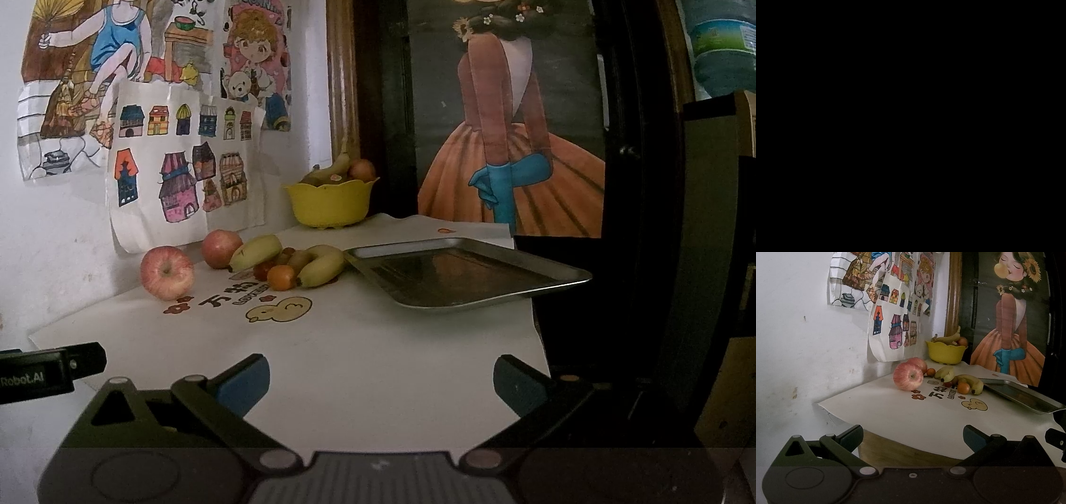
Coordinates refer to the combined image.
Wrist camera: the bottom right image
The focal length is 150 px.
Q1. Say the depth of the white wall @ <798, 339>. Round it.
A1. It's about 8 in away.

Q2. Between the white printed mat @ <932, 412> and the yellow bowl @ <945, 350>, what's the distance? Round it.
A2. Looks like 19 in.

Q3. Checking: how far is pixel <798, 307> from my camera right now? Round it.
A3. Maybe 7 in.

